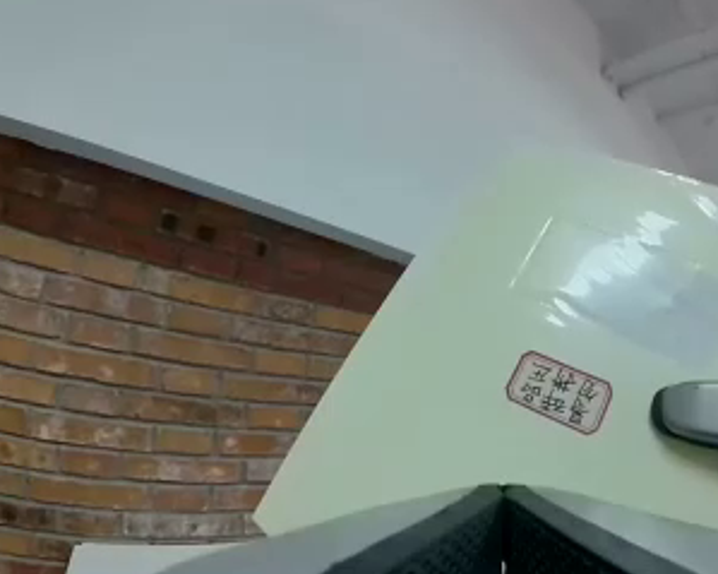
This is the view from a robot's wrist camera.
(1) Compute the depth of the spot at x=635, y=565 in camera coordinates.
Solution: 4.5 centimetres.
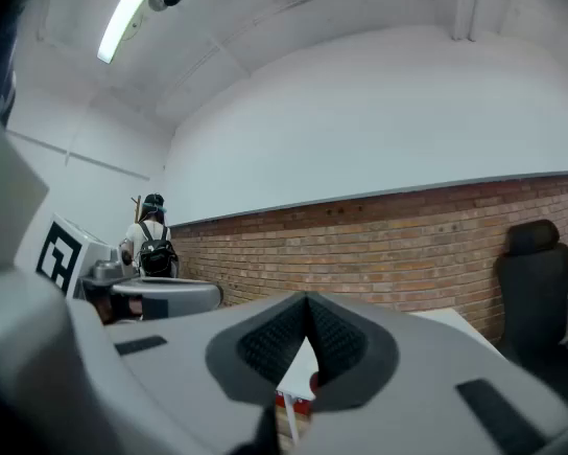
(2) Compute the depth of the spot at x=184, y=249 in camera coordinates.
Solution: 188.6 centimetres.
